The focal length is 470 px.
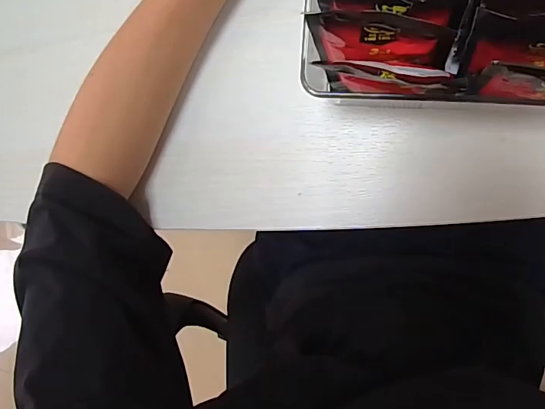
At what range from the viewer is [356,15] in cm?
19.6

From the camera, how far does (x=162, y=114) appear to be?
0.302 m

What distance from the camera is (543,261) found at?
0.499 meters

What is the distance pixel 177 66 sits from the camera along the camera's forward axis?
0.290 m

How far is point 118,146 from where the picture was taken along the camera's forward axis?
0.913 ft

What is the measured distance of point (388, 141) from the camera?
281 millimetres

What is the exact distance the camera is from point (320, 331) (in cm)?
49.9

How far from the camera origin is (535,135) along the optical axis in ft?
0.830

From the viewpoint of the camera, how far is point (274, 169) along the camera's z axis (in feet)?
0.990
